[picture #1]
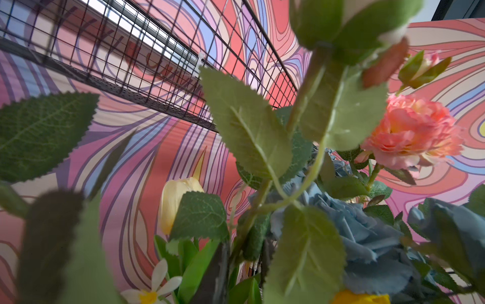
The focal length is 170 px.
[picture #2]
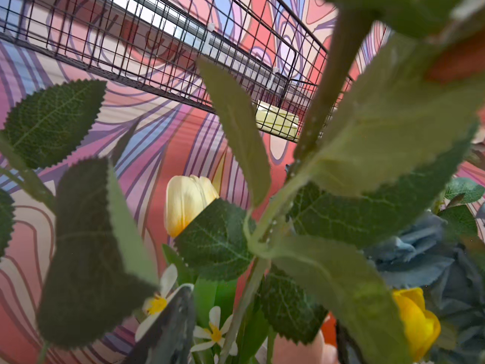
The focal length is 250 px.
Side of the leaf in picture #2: left.
